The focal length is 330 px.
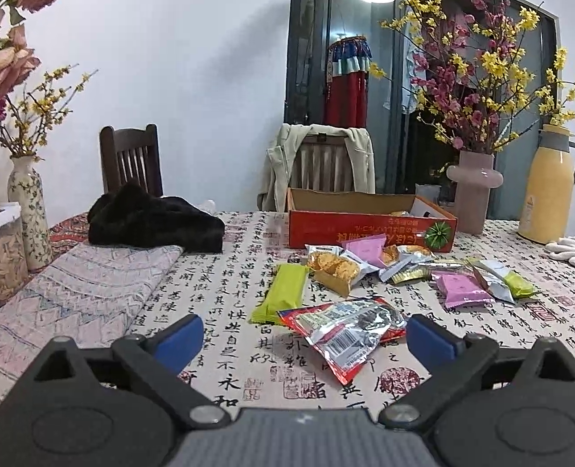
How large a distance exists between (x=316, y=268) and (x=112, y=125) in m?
0.834

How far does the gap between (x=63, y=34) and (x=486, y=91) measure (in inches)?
40.39

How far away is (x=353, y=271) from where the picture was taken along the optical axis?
437 millimetres

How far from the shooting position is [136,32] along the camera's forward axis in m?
0.945

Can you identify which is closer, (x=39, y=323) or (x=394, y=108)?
(x=39, y=323)

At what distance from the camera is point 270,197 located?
5.081 feet

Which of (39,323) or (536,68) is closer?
(39,323)

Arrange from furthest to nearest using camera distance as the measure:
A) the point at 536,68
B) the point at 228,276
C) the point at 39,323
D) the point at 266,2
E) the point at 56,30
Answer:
the point at 536,68, the point at 266,2, the point at 56,30, the point at 228,276, the point at 39,323

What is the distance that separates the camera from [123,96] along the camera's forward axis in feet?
3.114

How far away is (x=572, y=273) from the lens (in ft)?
1.581

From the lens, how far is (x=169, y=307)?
0.381 m

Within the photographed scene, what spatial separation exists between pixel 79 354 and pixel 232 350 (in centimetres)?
24.9

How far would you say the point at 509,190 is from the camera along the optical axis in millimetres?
2268

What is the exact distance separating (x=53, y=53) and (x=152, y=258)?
0.582 meters

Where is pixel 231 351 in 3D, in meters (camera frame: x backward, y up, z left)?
(-0.311, -0.115, 0.056)

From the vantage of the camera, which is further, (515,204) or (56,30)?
(515,204)

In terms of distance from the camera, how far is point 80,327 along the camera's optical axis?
306mm

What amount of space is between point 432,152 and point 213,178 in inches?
112.46

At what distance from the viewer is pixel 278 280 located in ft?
1.364

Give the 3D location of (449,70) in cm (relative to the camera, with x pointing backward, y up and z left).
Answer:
(-63.4, 37.7, -36.8)

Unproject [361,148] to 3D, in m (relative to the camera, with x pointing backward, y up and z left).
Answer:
(-1.452, 0.388, -0.331)

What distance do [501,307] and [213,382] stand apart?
0.382m

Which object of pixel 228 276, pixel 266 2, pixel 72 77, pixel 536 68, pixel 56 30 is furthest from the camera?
pixel 536 68
